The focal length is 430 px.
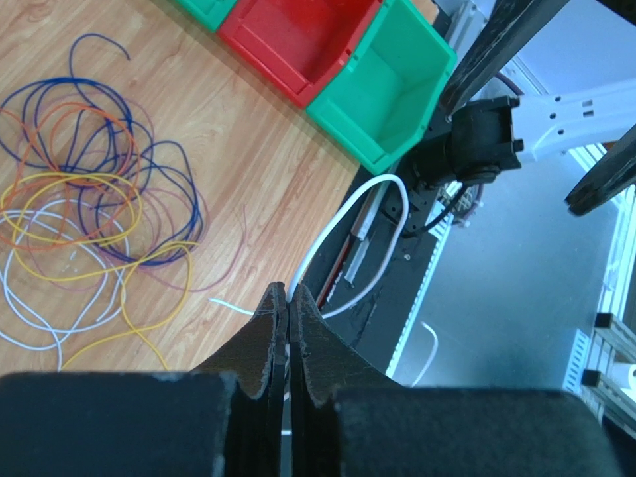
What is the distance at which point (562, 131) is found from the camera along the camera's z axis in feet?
1.47

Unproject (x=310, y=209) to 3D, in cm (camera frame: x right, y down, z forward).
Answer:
(-1.0, -3.4, 50.6)

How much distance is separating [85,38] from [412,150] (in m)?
0.40

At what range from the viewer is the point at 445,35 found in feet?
2.30

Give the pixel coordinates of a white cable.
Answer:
(400, 226)

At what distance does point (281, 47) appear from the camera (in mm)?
507

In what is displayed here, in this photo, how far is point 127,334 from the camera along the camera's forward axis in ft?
1.27

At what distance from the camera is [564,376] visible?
71.9cm

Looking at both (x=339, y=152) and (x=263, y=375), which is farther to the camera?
(x=339, y=152)

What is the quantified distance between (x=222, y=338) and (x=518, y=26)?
0.39m

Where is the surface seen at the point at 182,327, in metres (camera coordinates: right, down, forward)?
(-0.133, 0.087, 0.413)

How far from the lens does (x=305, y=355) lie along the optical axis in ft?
0.28

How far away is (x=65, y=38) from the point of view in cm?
38.4

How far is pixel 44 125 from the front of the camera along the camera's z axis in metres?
0.37

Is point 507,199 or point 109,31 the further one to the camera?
point 507,199

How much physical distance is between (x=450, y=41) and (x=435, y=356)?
0.47 meters

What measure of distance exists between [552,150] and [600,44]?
34.8cm

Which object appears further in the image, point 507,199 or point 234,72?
point 507,199
